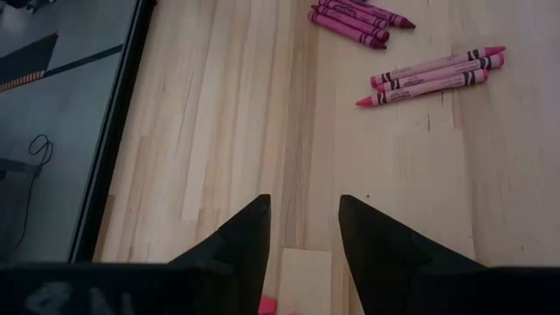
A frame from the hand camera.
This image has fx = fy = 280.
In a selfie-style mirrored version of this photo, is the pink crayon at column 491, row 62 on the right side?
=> no
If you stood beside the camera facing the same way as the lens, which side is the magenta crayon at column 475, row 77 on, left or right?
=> right
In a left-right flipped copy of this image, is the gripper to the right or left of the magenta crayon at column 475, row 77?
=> right
